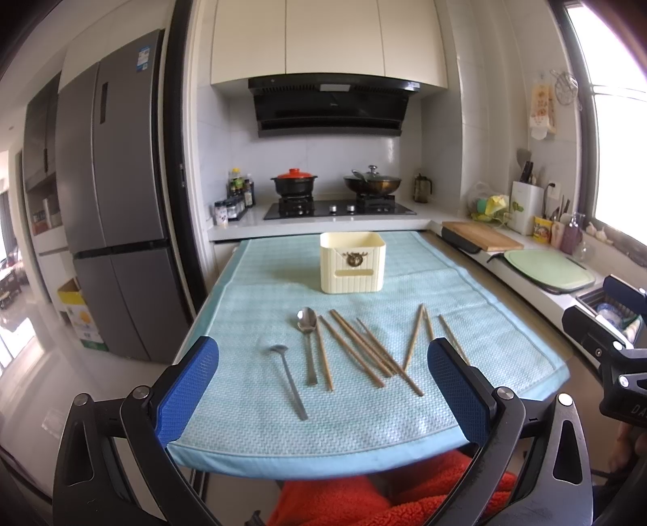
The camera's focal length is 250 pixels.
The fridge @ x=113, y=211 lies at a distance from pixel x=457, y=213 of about 1.758 m.
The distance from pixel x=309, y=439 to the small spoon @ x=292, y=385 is 0.104 m.
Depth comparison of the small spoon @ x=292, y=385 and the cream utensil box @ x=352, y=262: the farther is the cream utensil box.
